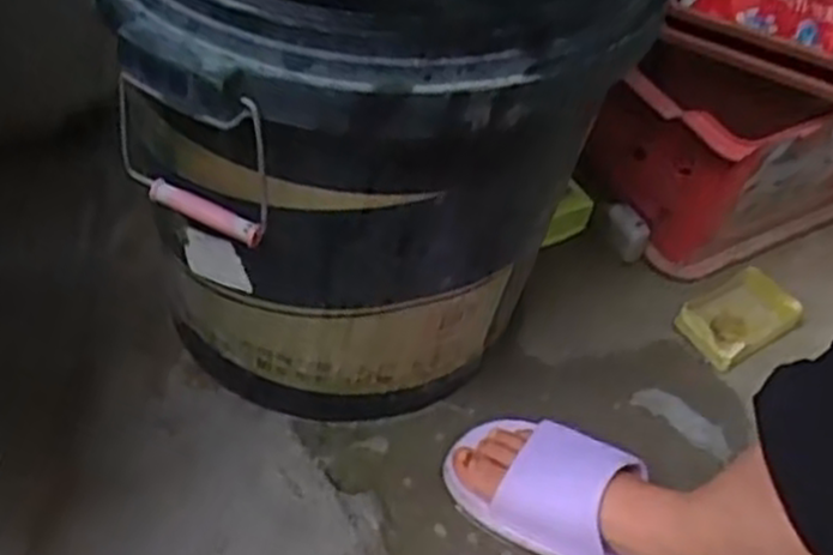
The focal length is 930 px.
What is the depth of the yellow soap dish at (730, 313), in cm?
84.8
